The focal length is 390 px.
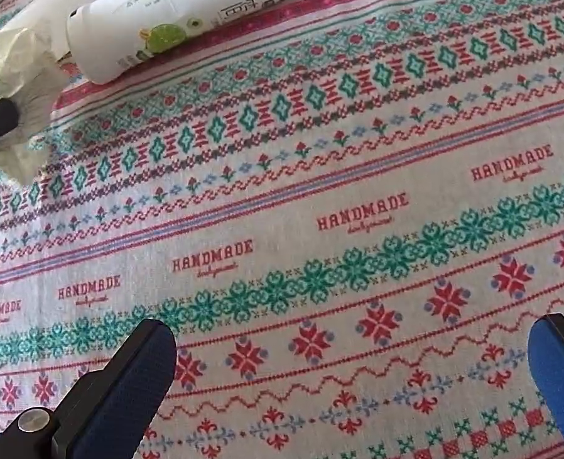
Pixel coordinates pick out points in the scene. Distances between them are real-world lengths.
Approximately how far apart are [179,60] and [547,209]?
187mm

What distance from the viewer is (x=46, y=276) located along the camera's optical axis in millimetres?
191

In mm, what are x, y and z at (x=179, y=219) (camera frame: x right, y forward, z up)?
(-43, 181, 3)

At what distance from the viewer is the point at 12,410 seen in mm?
171

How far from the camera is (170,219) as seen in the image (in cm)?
18.2

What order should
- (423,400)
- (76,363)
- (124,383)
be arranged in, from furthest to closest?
(76,363) → (423,400) → (124,383)

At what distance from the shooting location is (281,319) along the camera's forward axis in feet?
0.52

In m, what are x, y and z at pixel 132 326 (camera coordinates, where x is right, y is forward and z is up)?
(-0.061, 0.171, -0.039)

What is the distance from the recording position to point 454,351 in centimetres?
13.8

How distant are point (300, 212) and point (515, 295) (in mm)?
85

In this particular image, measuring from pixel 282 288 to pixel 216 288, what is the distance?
2.6 cm

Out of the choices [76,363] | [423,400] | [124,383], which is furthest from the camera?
[76,363]

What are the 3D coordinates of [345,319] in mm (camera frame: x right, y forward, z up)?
(21, 152, -31)

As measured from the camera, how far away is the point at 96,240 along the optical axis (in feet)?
0.62

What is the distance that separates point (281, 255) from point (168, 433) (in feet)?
0.27

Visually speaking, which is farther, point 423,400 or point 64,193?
point 64,193

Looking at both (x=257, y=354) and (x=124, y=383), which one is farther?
(x=257, y=354)

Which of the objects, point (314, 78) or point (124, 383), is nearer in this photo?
point (124, 383)

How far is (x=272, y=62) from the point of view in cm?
19.7

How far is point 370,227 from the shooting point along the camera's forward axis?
0.16 metres

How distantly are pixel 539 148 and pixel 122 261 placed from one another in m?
0.18

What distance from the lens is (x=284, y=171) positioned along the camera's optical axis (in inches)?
6.89

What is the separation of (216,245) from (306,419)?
0.241 ft
